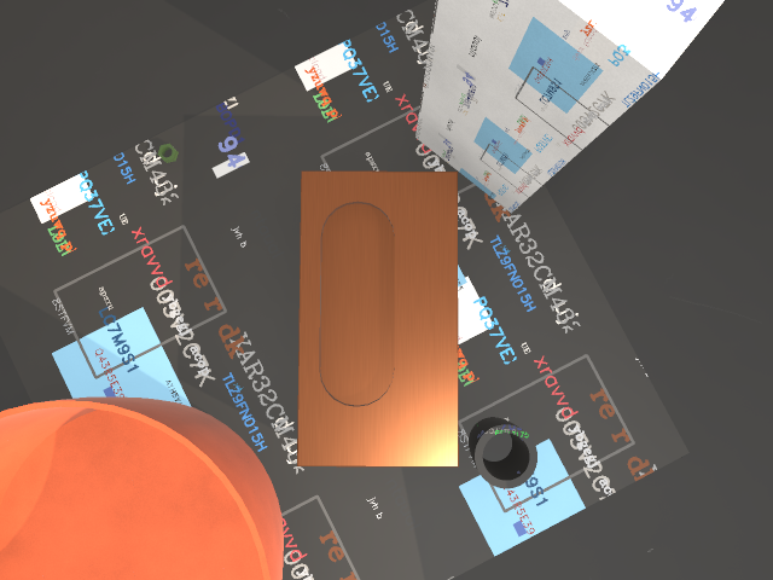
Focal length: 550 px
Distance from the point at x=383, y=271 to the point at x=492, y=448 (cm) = 12.5 centimeters
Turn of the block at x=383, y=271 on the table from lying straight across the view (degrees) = 90°
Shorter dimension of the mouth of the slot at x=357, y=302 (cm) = 3.9 centimeters
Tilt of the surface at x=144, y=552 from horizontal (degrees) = 0°
